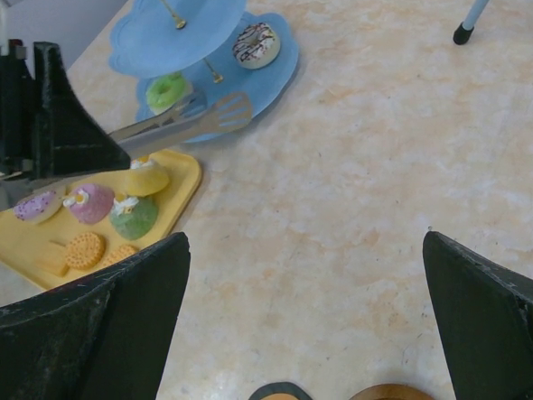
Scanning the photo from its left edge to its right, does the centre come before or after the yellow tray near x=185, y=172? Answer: After
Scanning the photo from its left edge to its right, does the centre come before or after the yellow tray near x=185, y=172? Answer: After
